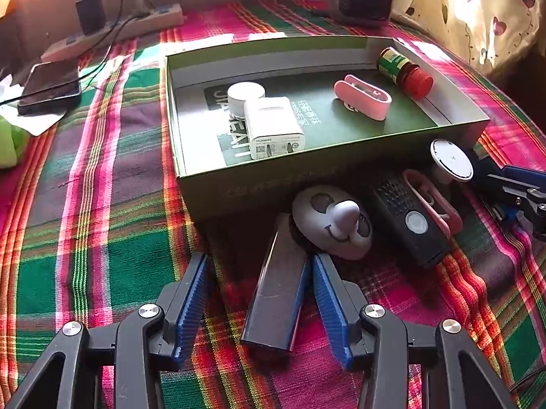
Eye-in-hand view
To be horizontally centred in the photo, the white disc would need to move left.
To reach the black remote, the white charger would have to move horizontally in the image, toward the right.
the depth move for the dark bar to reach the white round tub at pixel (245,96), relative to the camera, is farther
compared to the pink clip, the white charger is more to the left in this shot.
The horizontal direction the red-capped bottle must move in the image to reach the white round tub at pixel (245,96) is left.
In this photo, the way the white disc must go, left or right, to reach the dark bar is left.
